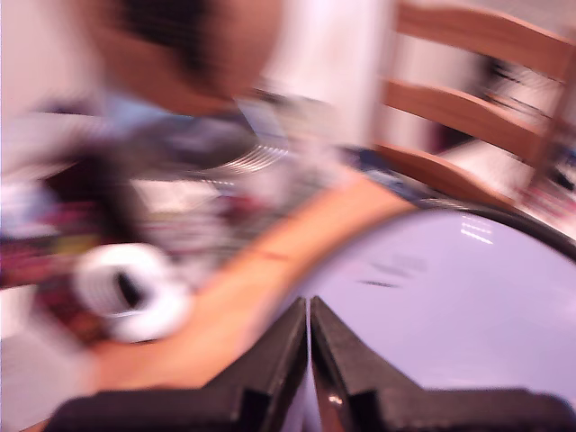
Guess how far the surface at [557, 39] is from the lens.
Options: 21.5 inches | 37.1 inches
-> 21.5 inches
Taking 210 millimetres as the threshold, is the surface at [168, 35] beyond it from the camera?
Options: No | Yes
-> Yes
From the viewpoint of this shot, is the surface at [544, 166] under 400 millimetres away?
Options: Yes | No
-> No
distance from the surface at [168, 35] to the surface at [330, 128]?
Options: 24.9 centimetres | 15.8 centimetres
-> 24.9 centimetres
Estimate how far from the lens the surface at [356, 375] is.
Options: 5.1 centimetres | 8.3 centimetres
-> 8.3 centimetres
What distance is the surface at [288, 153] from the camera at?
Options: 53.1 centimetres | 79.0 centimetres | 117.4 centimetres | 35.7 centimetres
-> 53.1 centimetres
